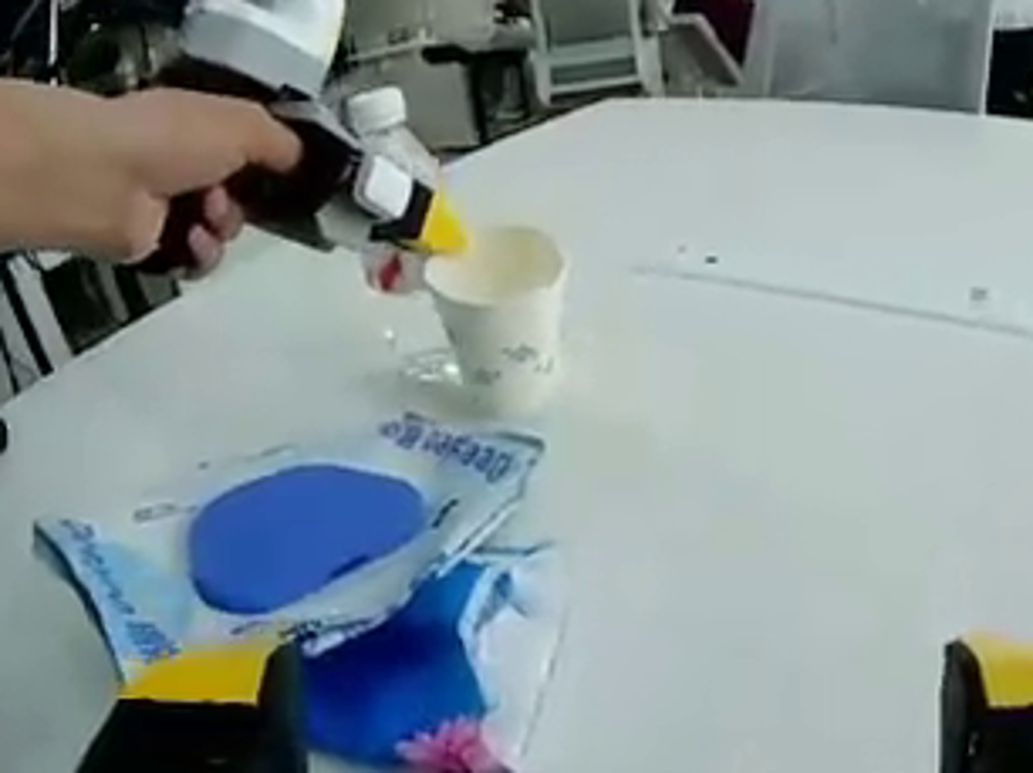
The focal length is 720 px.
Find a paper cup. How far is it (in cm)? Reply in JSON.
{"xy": [497, 295], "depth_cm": 38.0}
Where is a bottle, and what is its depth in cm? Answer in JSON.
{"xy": [379, 116], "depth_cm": 38.3}
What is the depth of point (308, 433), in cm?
41.0
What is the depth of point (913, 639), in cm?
23.0
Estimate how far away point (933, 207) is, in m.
0.590
